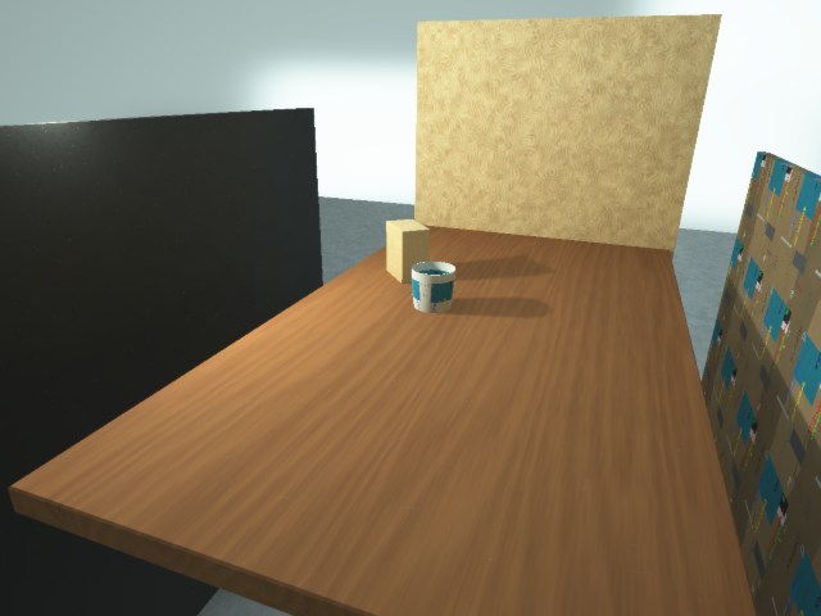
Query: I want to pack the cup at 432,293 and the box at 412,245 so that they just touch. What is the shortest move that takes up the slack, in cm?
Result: 8.1
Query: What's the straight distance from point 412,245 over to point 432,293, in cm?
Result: 15.2
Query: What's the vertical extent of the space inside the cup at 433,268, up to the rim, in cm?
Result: 6.3
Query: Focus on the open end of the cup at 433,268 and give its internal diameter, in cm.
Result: 6.7
